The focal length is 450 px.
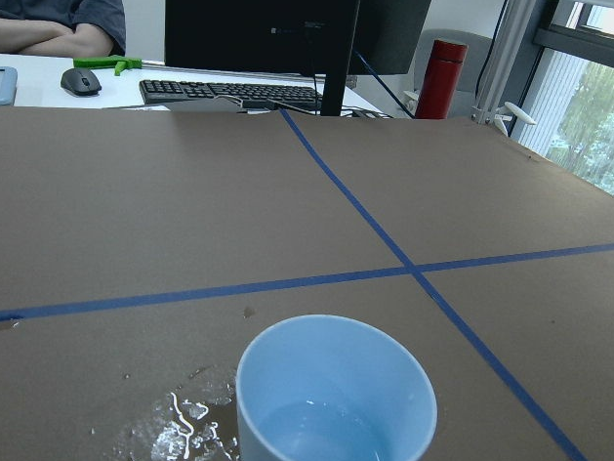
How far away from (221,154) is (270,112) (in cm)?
18.6

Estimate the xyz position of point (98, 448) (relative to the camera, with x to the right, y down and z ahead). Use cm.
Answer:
(-10.4, 10.9, 22.4)

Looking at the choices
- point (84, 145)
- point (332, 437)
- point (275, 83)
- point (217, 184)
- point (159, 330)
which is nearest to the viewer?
point (332, 437)

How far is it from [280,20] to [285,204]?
44.8cm

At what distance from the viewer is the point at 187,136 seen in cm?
57.9

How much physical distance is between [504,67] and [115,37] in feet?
3.66

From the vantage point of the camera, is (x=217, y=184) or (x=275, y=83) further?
(x=275, y=83)

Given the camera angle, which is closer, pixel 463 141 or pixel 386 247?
pixel 386 247

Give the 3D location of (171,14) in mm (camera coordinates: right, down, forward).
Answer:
(-206, -329, 682)

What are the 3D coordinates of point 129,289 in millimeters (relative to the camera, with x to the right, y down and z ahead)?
(-128, 43, 325)

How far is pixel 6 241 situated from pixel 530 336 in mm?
413

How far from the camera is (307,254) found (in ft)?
1.30

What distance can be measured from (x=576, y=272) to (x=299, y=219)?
0.28m

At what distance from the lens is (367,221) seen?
46.2 centimetres

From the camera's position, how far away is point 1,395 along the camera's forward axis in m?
0.24

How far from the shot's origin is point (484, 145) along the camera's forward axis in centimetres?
72.9

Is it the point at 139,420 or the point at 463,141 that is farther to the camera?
the point at 463,141

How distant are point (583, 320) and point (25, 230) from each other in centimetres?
46.5

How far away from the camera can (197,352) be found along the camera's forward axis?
285mm

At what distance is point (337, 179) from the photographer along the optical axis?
538mm

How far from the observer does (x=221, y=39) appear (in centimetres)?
73.8

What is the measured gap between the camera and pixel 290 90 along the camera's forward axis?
1155mm

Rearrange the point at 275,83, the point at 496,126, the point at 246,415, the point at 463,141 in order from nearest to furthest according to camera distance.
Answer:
the point at 246,415 → the point at 463,141 → the point at 496,126 → the point at 275,83
